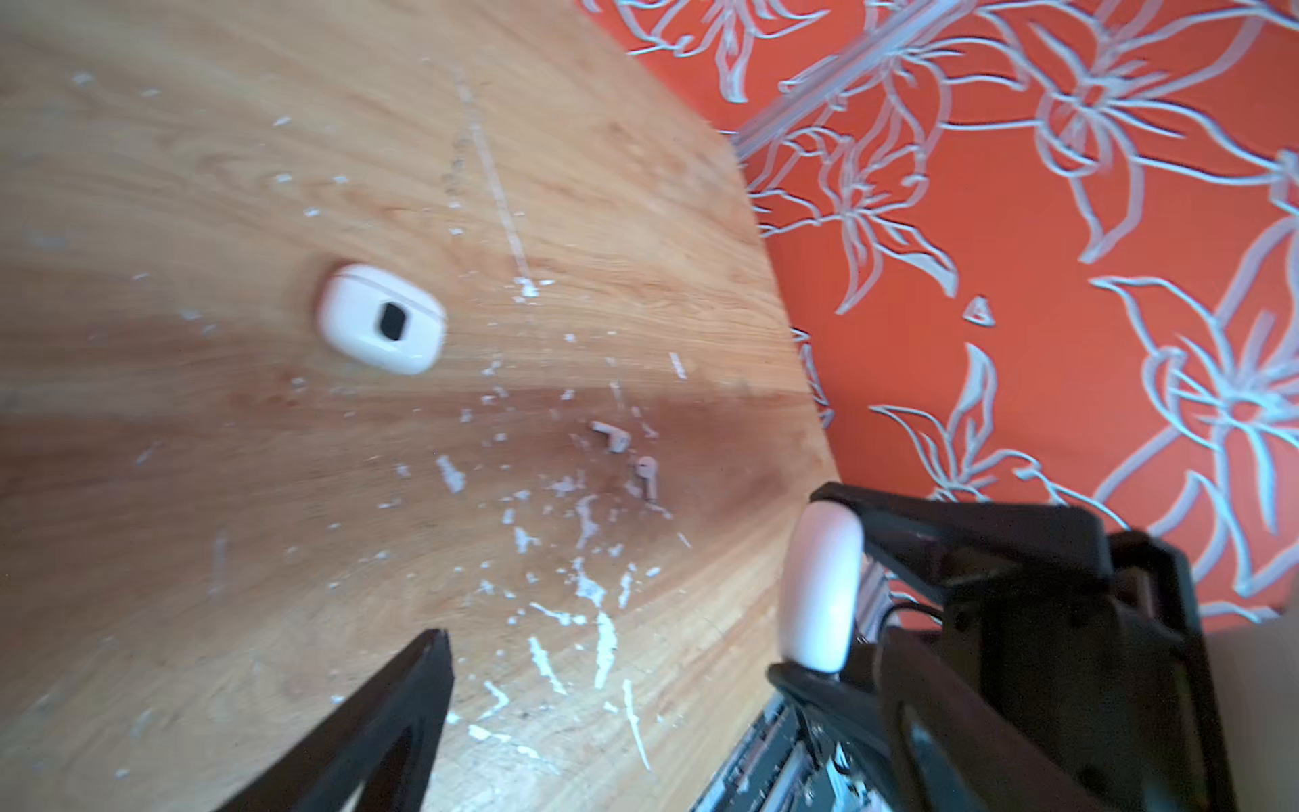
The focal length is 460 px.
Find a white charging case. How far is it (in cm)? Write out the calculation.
Position in the image: (381, 319)
Edge pixels: (366, 363), (398, 276)
Size in the image = √((398 − 366)² + (363 − 276)²) = 93 px
True size ≈ 4.4 cm
Distance from the camera = focal length × true size ÷ size in the image = 460 × 4.4 ÷ 93 = 21.8 cm
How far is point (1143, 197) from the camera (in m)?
0.576
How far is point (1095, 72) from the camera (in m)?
0.600
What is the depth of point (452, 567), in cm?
23.0
